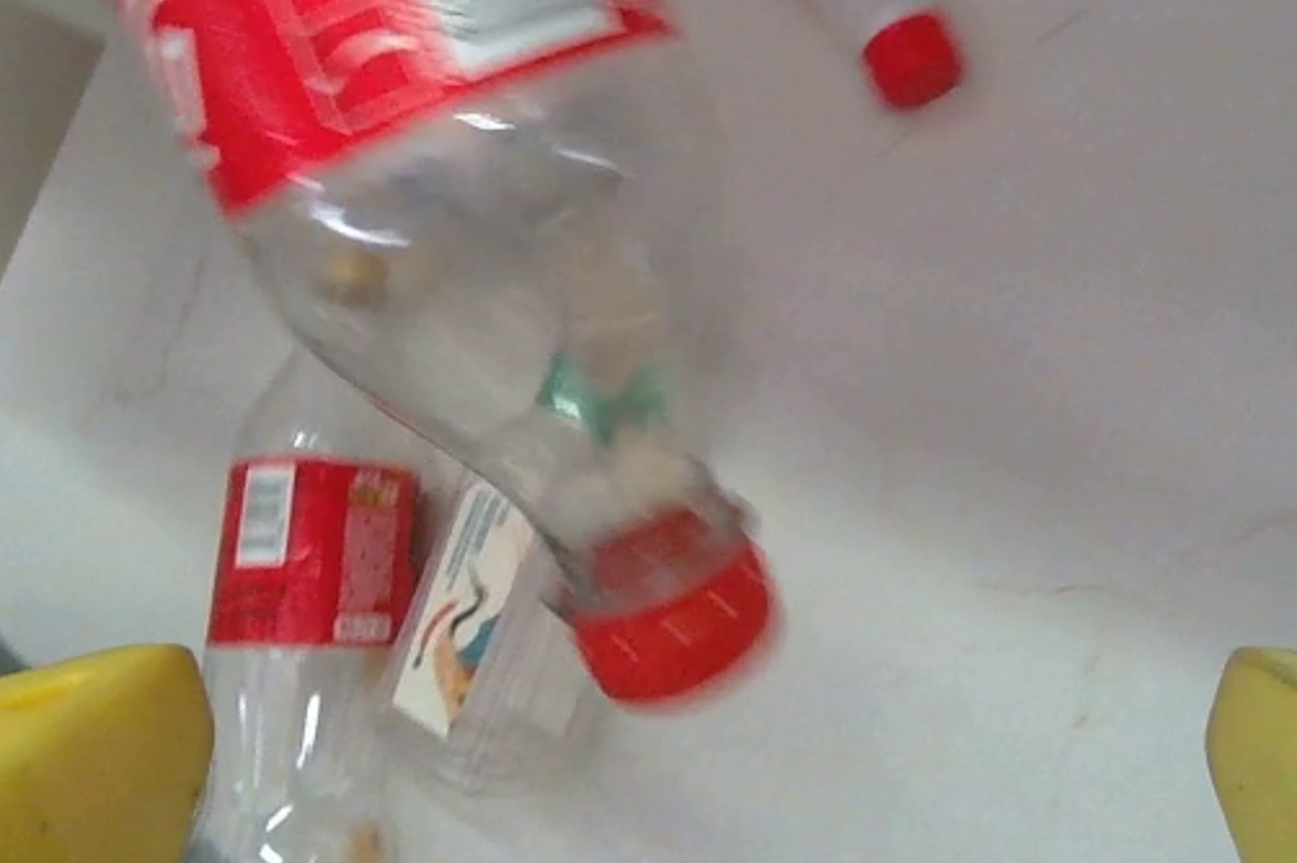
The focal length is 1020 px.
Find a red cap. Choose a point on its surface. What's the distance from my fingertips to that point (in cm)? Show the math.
Where the fingertips would meet: pixel (709, 699), depth ≈ 9.4 cm
Red cap: pixel (915, 63), depth ≈ 32.1 cm
Forward = object depth − fingertip depth = 32.1 − 9.4 = 22.7 cm
Right of the fingertips ≈ 6.9 cm
Down from the fingertips ≈ -12.0 cm
Total distance = √(forward² + right² + down²) = √(22.7² + 6.9² + (-12.0)²) = 26.6 cm
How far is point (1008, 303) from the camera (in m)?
0.31
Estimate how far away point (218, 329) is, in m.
0.50
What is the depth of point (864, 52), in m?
0.33
